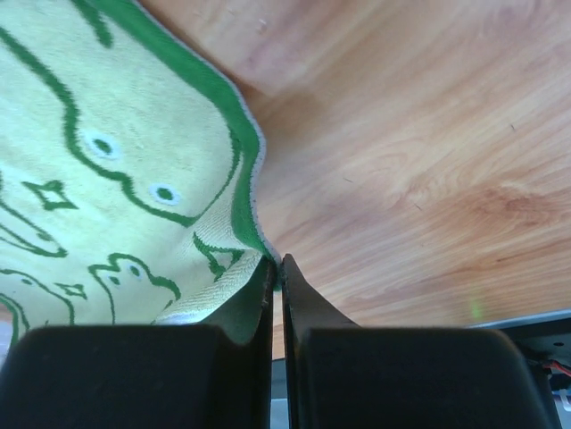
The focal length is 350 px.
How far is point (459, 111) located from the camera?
0.141m

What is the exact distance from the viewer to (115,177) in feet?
0.706

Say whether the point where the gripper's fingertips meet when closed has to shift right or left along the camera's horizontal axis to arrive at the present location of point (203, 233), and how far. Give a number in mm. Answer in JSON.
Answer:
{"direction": "left", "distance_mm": 52}

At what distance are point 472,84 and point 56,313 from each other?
51.3 centimetres

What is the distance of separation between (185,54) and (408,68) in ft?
0.300

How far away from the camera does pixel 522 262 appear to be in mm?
204

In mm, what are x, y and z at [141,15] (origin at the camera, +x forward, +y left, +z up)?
(136, 56, 78)

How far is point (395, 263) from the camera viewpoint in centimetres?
23.0

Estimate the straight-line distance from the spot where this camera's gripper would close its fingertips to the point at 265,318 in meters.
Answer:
0.070

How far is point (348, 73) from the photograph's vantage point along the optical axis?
0.139 metres

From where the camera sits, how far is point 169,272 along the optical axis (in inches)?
11.68

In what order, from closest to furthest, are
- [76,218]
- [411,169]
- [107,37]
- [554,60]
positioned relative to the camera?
[554,60] → [107,37] → [411,169] → [76,218]

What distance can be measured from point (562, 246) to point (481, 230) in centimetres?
4.4

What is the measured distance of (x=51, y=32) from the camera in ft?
0.487

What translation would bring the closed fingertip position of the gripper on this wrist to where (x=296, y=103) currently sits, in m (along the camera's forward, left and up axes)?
(0.005, -0.008, 0.069)

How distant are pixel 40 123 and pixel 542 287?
31.8 centimetres

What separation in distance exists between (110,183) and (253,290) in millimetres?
163

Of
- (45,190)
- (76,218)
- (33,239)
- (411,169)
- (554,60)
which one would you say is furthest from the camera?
(33,239)

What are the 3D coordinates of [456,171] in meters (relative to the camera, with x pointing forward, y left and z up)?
(0.164, -0.083, 0.020)

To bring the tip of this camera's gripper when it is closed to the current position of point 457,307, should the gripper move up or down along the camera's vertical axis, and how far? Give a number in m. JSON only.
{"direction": "down", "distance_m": 0.051}

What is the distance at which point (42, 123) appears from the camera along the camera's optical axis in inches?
7.54

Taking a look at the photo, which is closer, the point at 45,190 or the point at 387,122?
the point at 387,122

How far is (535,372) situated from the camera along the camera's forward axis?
0.256 metres

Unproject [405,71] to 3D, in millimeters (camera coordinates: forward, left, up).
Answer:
(134, -48, 55)

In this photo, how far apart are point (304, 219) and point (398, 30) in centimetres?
11.8

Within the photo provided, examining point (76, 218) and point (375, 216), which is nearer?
point (375, 216)

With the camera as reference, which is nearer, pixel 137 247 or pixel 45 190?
pixel 45 190
